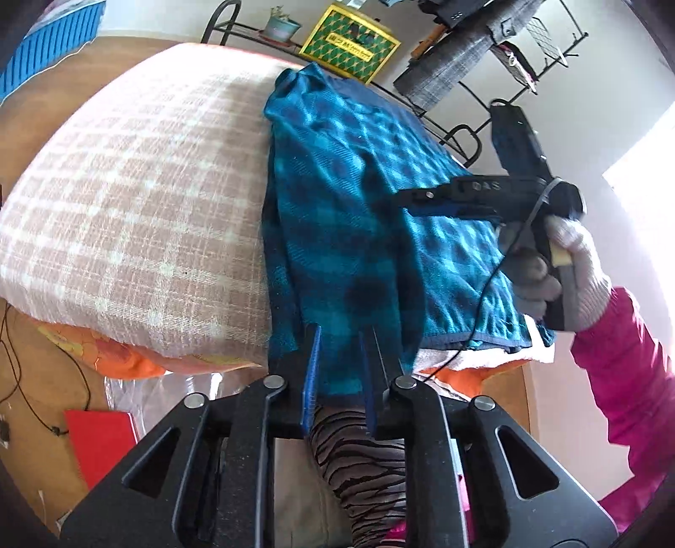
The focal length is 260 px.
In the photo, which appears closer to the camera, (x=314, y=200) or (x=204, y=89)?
(x=314, y=200)

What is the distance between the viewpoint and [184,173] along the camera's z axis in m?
0.222

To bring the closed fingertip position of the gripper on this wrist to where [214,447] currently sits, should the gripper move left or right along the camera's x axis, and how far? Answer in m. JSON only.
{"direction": "left", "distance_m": 0.038}

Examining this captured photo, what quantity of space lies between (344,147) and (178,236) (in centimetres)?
23.9

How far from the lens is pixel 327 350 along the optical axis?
200mm

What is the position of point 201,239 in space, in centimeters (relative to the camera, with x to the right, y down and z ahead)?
(-11.8, -2.3, 20.2)

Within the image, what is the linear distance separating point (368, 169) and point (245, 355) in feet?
0.839

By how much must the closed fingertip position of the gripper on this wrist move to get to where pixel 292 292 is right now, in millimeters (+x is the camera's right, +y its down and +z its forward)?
(-36, -13, 76)

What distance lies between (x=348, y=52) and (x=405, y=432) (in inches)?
46.43

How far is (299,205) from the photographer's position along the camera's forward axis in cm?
24.9

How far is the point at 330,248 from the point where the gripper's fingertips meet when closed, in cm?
12.0

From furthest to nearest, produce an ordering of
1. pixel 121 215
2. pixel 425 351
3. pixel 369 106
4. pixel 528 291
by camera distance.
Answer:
pixel 369 106 > pixel 425 351 > pixel 528 291 > pixel 121 215

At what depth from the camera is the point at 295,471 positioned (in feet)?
1.162

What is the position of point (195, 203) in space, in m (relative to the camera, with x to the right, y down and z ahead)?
(-0.135, -0.058, 0.214)

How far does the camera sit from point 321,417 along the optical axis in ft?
1.360

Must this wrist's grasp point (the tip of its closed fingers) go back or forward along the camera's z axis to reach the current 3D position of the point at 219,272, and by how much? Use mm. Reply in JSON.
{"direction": "forward", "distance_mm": 66}

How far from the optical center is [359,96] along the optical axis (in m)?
0.530

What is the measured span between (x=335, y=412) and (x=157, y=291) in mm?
371

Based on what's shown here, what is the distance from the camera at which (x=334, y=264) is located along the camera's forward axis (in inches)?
9.22

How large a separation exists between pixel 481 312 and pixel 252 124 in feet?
1.313

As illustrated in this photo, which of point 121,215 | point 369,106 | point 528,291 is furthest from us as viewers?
point 369,106

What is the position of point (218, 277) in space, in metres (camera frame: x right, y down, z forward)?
(-0.096, 0.010, 0.195)

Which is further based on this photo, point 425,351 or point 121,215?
point 425,351

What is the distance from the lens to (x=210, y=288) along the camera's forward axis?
187 millimetres

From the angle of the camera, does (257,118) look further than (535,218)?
Yes

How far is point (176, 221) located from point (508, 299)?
505 mm

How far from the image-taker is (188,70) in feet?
1.099
